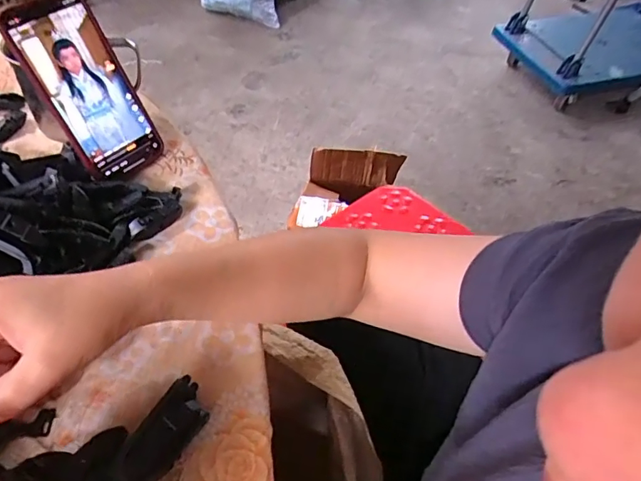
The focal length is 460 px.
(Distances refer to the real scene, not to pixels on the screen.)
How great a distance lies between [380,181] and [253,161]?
44.0 cm

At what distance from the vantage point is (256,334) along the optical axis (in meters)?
0.351

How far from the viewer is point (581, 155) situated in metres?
1.851

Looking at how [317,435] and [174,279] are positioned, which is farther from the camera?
[317,435]

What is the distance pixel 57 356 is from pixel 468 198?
1.539 metres

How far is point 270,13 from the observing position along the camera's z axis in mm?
1845

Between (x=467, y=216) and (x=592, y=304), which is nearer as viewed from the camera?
(x=592, y=304)

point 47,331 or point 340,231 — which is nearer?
point 47,331

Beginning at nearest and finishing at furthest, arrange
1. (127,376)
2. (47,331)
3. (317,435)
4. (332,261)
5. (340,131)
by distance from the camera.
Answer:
(47,331)
(127,376)
(332,261)
(317,435)
(340,131)

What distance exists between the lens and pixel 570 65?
2.011m

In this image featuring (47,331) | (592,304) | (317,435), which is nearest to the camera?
(47,331)

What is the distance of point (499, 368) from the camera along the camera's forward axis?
33.0 centimetres

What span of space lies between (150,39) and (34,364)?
1753 millimetres

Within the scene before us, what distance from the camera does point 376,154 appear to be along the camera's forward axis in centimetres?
127.3

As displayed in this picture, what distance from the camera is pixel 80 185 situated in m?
0.379

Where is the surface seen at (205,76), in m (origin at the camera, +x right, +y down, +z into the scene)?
(-0.429, -0.604, 1.686)

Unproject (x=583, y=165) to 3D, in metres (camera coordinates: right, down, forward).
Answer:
(0.959, -0.275, 1.843)

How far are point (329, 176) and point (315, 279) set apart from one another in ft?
3.086

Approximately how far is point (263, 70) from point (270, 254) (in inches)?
63.31

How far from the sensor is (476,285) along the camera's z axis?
0.334 metres

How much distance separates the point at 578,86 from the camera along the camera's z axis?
199.0 cm

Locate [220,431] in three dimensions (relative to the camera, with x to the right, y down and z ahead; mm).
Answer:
(-67, 126, 299)

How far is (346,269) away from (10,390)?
238 millimetres
